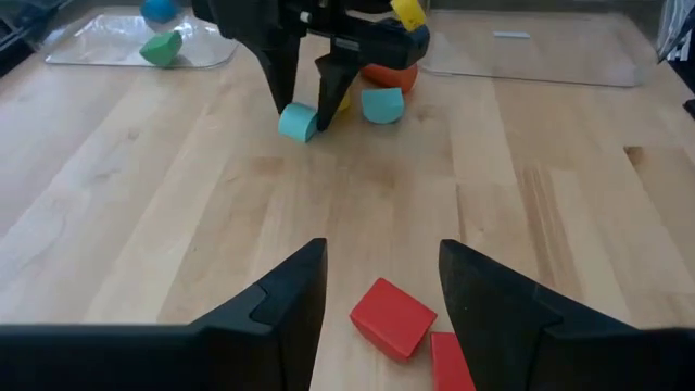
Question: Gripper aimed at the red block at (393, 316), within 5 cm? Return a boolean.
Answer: false

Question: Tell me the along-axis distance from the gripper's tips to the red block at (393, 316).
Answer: approx. 2 in

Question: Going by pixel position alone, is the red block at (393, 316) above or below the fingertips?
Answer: below

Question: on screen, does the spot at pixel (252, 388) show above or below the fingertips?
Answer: below

